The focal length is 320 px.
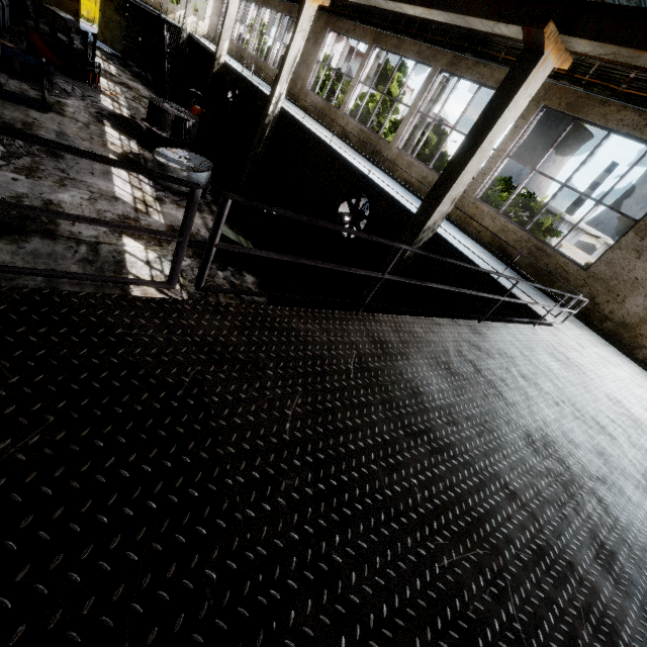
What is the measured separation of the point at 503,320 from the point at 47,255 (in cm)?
1126

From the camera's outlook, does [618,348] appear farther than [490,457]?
Yes

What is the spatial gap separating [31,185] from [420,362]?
11142 mm

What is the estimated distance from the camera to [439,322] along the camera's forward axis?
11.1ft

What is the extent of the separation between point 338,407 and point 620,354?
8.07 metres

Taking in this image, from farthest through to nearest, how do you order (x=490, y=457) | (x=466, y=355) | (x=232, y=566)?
(x=466, y=355), (x=490, y=457), (x=232, y=566)

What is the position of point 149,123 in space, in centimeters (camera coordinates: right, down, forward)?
(-751, -860, 1393)

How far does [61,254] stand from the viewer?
7.24 metres

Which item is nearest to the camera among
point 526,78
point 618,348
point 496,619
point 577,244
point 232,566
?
point 232,566

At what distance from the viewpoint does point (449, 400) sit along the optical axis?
2338 mm

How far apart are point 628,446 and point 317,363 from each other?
351cm

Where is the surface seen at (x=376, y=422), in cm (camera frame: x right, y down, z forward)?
(30, 55, 182)

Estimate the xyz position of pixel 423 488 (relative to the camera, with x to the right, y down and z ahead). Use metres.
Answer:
(0.50, 0.82, 1.61)

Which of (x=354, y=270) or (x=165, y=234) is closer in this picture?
(x=165, y=234)

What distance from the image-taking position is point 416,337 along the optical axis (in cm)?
288

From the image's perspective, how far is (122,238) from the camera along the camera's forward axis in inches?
342

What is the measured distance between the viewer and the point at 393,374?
2.26 meters

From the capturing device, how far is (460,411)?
2.29m

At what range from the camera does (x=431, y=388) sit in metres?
2.35

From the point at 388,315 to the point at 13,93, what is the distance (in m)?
16.6

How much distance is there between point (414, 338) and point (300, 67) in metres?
20.0

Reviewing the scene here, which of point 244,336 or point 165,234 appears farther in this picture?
point 244,336

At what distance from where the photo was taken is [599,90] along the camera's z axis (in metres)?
7.41
